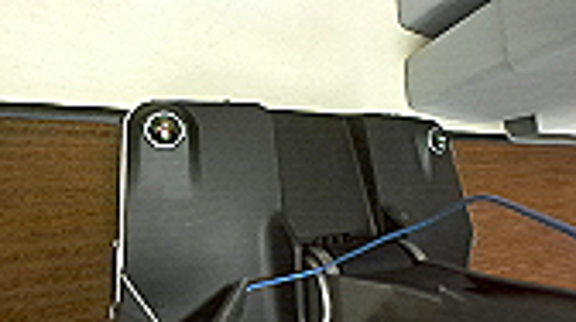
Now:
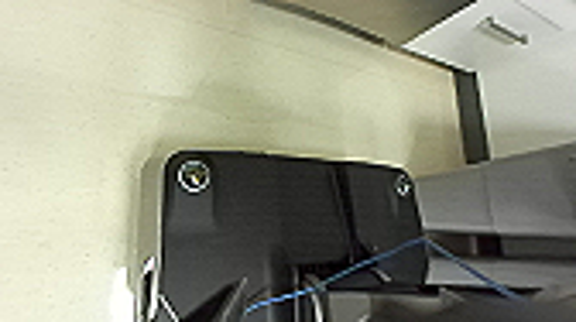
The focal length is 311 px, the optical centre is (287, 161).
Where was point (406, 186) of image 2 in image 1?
[440, 140]
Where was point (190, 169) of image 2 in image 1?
[159, 121]
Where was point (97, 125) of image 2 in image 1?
[75, 87]
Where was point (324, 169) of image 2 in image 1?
[336, 124]
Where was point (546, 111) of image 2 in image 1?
out of view
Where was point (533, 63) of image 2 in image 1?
out of view
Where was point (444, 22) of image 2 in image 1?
out of view
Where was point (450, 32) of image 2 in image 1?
out of view
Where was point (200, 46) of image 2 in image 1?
out of view
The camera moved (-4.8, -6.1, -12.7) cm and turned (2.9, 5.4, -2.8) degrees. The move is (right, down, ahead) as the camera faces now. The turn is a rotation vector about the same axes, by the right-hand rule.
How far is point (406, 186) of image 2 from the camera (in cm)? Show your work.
Match in image 1: (440, 140)
Lens distortion: small
Corrected for the turn = (440, 140) rotated by (-2.9, -5.4, 2.8) degrees = (405, 163)
Disparity in y = 163 - 186 = -23 px
Pixels from centre = 163 - 161 = 2 px
Depth = (focal length * move down - pixels from centre * move ahead) / disparity = (311 * (-6.1) - 2 * (-12.7)) / (-23) = (-1897.1 - (-25.4)) / (-23) = -1871.7 / (-23) = 81.4 cm
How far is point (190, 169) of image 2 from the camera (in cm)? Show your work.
Match in image 1: (159, 121)
Lens distortion: small
Corrected for the turn = (159, 121) rotated by (-2.9, -5.4, 2.8) degrees = (126, 128)
Disparity in x = 126 - 190 = -64 px
Pixels from centre = 126 - 287 = -161 px
Depth = (focal length * move right - pixels from centre * move ahead) / disparity = (311 * (-4.8) - (-161) * (-12.7)) / (-64) = (-1492.8 - 2044.7) / (-64) = -3537.5 / (-64) = 55.3 cm
